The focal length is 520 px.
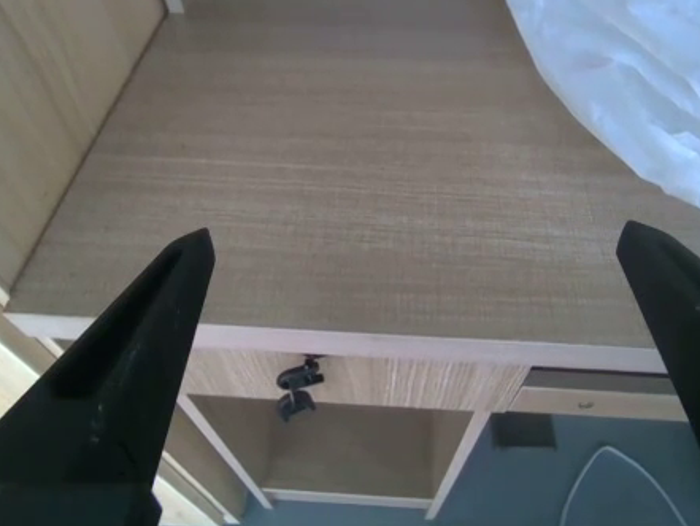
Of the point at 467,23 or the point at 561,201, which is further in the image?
the point at 467,23

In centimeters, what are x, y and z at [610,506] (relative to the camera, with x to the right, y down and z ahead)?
(45.3, 42.1, 87.7)

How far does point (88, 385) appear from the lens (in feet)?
0.276

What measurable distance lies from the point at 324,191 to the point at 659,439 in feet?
3.041

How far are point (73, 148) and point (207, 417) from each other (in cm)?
28.2

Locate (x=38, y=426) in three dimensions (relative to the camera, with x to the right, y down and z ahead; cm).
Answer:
(-4.3, 2.3, 7.3)

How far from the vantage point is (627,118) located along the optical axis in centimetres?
30.7

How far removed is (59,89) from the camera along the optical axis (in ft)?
1.064

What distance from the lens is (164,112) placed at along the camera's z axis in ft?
1.259

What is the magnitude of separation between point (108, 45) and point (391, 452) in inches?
25.54

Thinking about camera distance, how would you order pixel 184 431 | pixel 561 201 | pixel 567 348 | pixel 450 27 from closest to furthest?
pixel 567 348, pixel 561 201, pixel 450 27, pixel 184 431

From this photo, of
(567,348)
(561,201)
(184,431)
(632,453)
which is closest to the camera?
(567,348)

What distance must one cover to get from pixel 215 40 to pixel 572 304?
35.0cm

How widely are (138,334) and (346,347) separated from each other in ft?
0.691

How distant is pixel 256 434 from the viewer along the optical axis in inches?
28.12

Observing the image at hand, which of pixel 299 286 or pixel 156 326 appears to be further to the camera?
pixel 299 286

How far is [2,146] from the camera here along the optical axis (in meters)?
0.281

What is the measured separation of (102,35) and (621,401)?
443 millimetres

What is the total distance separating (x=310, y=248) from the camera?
313 mm

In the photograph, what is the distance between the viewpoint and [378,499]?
0.764m

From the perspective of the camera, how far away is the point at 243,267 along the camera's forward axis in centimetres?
30.6

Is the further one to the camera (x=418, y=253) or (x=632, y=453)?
(x=632, y=453)

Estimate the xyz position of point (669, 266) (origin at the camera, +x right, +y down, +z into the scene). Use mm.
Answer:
(65, 1, 103)
